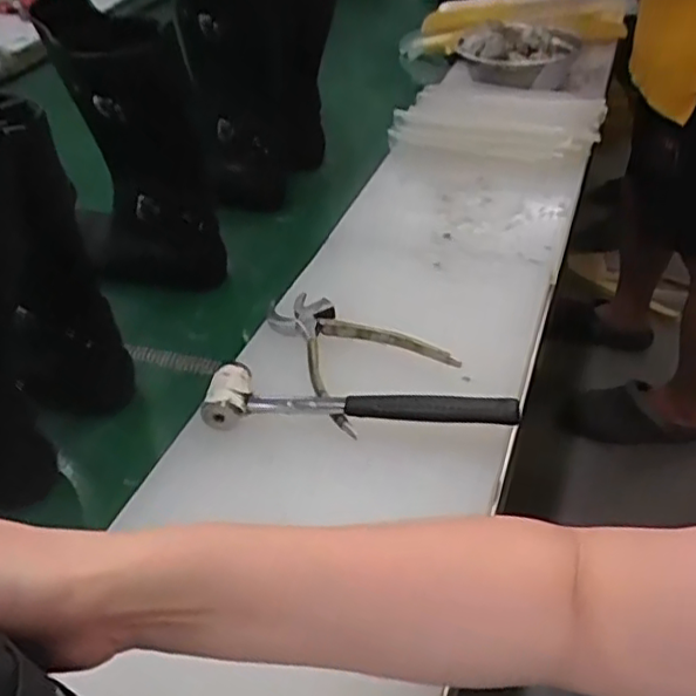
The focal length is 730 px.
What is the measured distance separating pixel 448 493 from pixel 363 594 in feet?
0.82

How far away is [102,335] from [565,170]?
22.35 inches

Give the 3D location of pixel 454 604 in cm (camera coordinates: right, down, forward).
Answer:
(4.7, 11.4, 32.5)

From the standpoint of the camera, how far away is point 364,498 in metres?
0.57

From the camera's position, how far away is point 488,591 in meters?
0.33

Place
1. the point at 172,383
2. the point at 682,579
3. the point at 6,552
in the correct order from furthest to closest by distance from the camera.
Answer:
the point at 172,383, the point at 682,579, the point at 6,552

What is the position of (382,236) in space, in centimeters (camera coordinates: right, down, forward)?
(3.7, -11.9, 77.5)

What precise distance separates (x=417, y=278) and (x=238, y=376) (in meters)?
0.26

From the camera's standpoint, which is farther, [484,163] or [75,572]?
[484,163]

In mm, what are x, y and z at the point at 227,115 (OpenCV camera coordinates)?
(-149, -288, 903)

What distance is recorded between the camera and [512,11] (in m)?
1.11

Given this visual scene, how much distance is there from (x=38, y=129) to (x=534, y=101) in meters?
0.58

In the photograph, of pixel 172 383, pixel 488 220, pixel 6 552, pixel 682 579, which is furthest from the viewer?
pixel 488 220

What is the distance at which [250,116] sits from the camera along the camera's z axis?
898 mm

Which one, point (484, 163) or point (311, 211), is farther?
point (311, 211)

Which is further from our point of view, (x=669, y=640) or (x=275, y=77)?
(x=275, y=77)

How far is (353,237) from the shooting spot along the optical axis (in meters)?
0.78

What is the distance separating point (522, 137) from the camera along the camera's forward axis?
837 mm

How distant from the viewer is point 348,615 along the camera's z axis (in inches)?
12.50

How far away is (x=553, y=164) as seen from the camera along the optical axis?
34.87 inches

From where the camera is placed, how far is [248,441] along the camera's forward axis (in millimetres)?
560

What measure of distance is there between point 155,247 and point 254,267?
21.8 centimetres

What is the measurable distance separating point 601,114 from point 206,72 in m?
0.49
